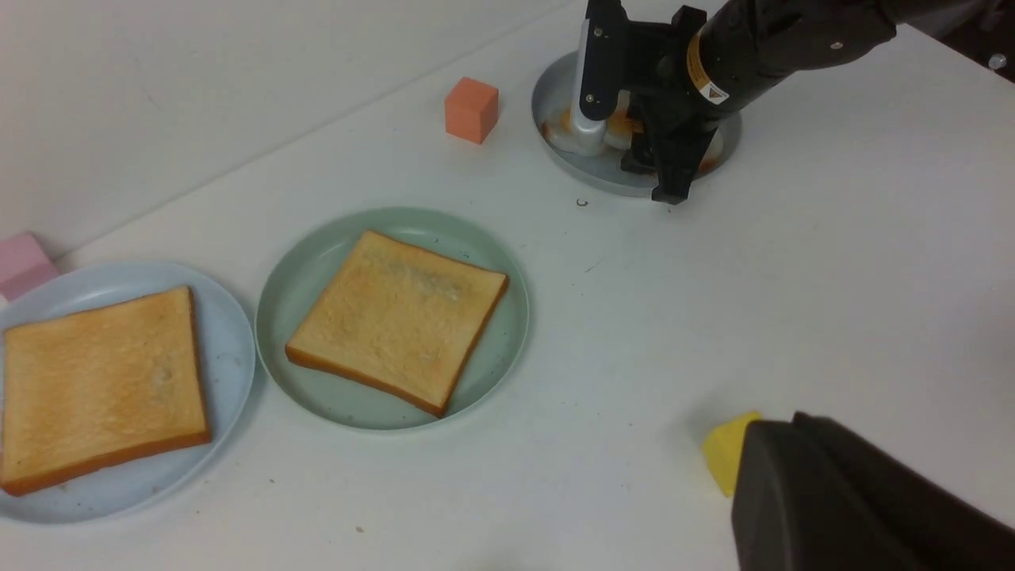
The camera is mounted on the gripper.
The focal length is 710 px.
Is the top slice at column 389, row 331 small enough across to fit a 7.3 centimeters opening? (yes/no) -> no
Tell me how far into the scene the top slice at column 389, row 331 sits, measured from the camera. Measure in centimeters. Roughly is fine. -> About 49 centimeters from the camera.
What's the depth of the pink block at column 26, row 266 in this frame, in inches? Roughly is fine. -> That's 19 inches.
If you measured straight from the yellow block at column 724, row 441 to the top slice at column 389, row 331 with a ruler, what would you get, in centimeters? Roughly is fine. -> Around 23 centimeters, point to point.
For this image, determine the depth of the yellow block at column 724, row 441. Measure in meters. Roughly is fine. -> Roughly 0.44 meters from the viewpoint.
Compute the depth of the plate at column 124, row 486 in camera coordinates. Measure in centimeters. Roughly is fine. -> I'd say 44 centimeters.
